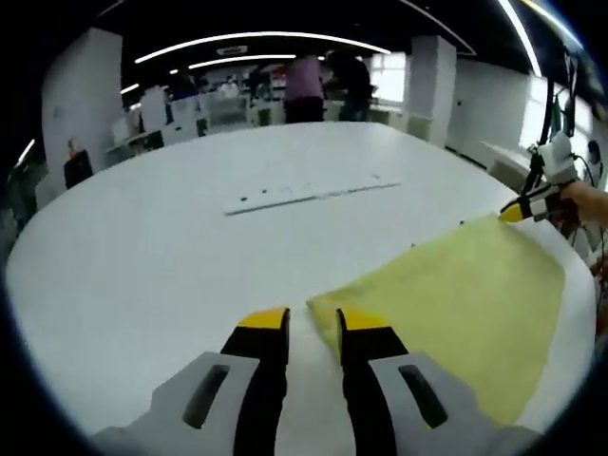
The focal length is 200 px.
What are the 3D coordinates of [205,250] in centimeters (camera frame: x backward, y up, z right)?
(-19.4, -2.9, -11.5)

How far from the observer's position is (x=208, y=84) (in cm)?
263.9

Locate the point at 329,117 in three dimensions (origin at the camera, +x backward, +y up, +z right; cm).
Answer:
(-214.9, 124.9, 19.5)

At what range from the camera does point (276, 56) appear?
4.227 meters

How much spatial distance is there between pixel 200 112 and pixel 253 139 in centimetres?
163.4

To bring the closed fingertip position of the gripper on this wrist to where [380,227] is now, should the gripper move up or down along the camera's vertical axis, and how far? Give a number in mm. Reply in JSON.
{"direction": "up", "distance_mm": 45}

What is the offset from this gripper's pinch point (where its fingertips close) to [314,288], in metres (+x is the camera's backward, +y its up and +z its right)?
(-0.042, -0.005, 0.005)

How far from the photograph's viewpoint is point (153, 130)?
1421mm

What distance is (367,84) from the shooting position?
5.715 feet

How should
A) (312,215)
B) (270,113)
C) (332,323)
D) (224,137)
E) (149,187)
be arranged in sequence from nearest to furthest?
(332,323), (312,215), (149,187), (224,137), (270,113)

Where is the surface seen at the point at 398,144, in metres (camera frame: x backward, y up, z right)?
(-0.575, 0.252, 0.277)

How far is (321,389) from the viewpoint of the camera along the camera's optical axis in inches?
3.85

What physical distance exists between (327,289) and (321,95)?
6.543 ft

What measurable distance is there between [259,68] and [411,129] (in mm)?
4452

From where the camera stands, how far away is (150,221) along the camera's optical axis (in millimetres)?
229

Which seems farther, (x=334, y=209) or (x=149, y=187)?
(x=149, y=187)

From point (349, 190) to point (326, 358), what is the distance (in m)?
0.241

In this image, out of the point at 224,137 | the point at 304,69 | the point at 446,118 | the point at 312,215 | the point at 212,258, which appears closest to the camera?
the point at 212,258

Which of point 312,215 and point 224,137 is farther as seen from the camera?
point 224,137

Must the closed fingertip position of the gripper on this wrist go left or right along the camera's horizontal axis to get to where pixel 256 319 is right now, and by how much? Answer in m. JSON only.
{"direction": "left", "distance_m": 0.026}

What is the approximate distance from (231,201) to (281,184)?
8.5cm

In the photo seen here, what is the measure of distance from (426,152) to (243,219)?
0.582m

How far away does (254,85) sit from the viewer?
4629 mm

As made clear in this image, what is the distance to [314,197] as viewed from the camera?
11.24 inches

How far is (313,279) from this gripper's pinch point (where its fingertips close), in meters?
0.049

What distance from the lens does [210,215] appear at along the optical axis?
0.806 ft
